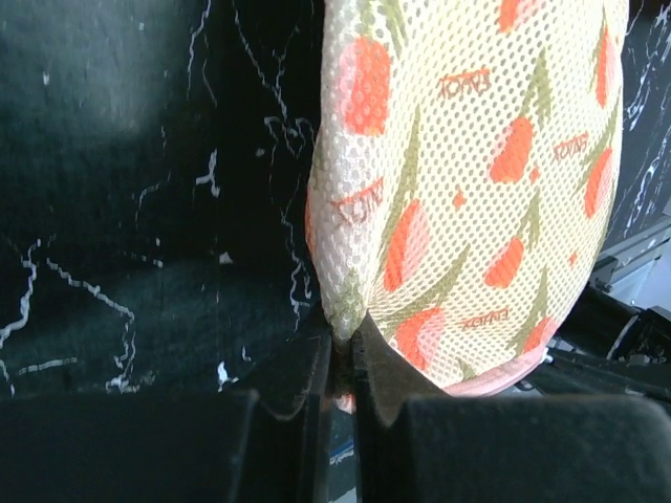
Looking at the surface at (554, 225) and the surface at (481, 103), what sits nearer the lens is the surface at (481, 103).
In the depth comparison of the surface at (545, 166) and the surface at (661, 51), the closer one is the surface at (545, 166).
Between the surface at (70, 38) and the surface at (614, 150), the greater distance from the camera belongs to the surface at (614, 150).
